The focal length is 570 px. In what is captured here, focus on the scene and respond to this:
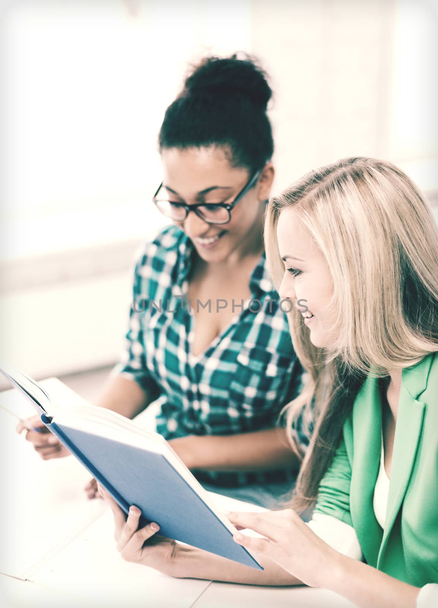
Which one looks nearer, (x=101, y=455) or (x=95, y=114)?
(x=101, y=455)

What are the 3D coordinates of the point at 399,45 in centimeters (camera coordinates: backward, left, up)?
(-310, -98, 141)

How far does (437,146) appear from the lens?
11.1 feet

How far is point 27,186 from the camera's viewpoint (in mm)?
2588

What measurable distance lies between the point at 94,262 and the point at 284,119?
125cm

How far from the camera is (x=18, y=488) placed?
1.17 meters

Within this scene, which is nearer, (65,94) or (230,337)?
(230,337)

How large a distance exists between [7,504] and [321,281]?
2.50 feet

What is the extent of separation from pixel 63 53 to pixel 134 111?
381 millimetres

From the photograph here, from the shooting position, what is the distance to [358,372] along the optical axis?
3.53 ft

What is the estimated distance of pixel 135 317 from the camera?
1.54 m

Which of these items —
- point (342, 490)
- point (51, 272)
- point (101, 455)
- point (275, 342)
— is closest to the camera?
point (101, 455)

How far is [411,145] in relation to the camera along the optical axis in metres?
3.35

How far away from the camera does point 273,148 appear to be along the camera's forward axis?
137 cm

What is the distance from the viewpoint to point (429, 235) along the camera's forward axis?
85cm

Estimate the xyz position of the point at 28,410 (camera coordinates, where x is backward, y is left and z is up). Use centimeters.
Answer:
(-135, 45, -25)

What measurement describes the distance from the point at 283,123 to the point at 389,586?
253cm

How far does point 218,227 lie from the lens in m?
1.29

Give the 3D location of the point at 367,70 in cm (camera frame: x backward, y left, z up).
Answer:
(-306, -80, 126)

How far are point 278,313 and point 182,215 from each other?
0.32 metres

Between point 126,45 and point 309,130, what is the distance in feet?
3.41

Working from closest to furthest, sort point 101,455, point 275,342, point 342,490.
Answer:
point 101,455, point 342,490, point 275,342
